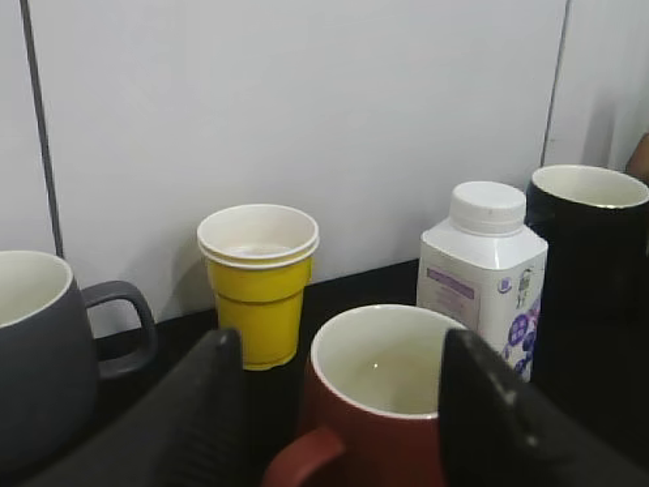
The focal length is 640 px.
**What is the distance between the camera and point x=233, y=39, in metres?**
0.388

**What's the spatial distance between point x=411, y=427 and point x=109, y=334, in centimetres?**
24.3

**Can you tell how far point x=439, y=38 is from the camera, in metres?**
0.459

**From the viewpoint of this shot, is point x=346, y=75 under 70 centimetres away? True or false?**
True.

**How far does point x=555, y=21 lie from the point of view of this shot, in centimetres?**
50.5

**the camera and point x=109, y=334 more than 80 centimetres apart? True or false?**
False.

